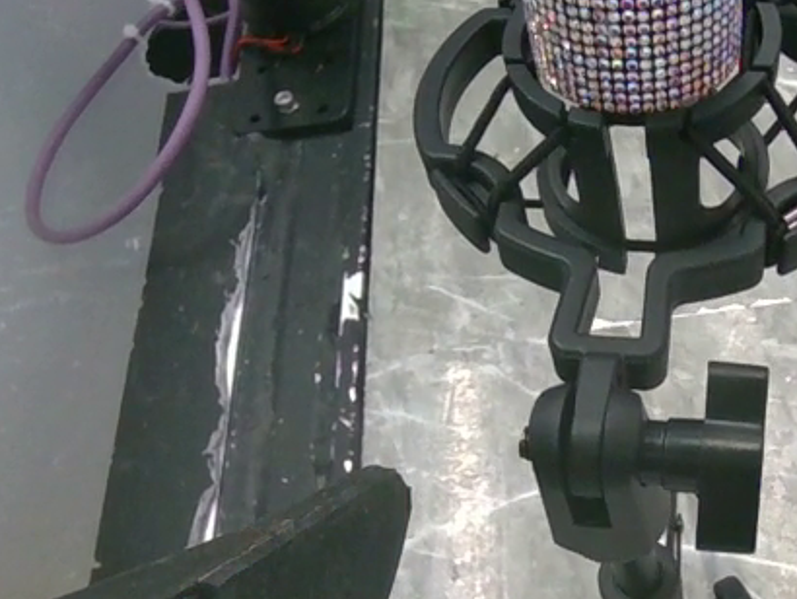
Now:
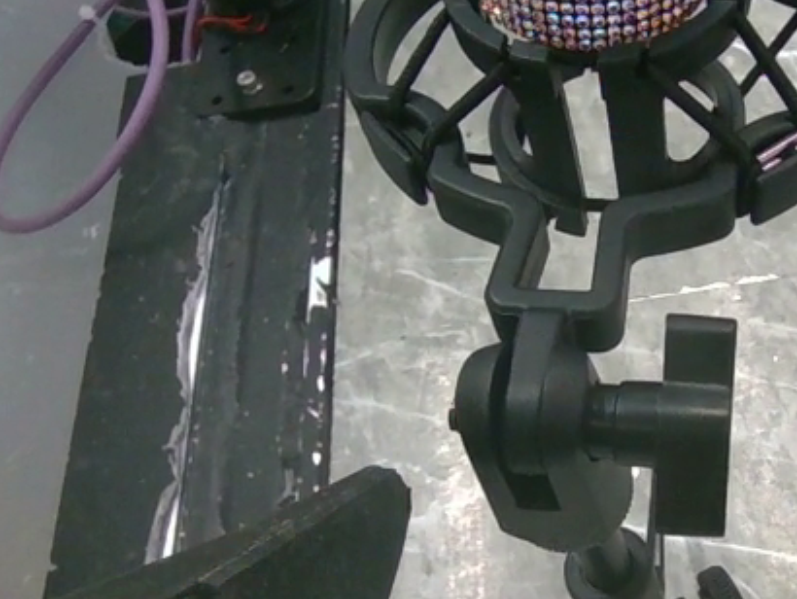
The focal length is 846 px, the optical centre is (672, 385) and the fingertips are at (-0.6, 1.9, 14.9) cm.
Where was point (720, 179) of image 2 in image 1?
[751, 237]
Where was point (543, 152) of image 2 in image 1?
[591, 203]
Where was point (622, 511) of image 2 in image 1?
[661, 529]
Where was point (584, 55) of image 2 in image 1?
[633, 118]
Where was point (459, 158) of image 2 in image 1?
[521, 214]
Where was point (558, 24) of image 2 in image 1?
[611, 91]
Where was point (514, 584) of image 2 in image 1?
[535, 589]
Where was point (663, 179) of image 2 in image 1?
[698, 229]
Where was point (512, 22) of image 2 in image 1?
[568, 90]
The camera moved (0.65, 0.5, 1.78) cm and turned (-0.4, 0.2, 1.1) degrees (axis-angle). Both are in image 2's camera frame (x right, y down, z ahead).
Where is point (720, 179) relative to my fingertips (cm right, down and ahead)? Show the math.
Match in image 1: (751, 237)
Lens distortion: small
Without the rotation = (751, 237) rotated by (0.4, -0.2, -1.1) degrees = (745, 229)
Parallax in y = 229 - 179 = 50 px
Pixels from centre = 229 - 385 = -156 px
Depth = (focal length * move down - pixels from centre * move ahead) / parallax = (846 * 0.5 - (-156) * 1.78) / 50 = (423 - (-277.68)) / 50 = 700.68 / 50 = 14.0 cm
Right of the camera = (x - centre x) * depth / focal length = (720 - 672) * 14.0 / 846 = 0.8 cm
Down from the camera = (y - centre y) * depth / focal length = (179 - 385) * 14.0 / 846 = -3.4 cm
From the fingertips = (right, down, depth) - fingertips = (0.8, -3.4, 14.0) - (-0.6, 1.9, 14.9) = (1.4, -5.3, -0.9) cm
Is that point where the fingertips would close? no
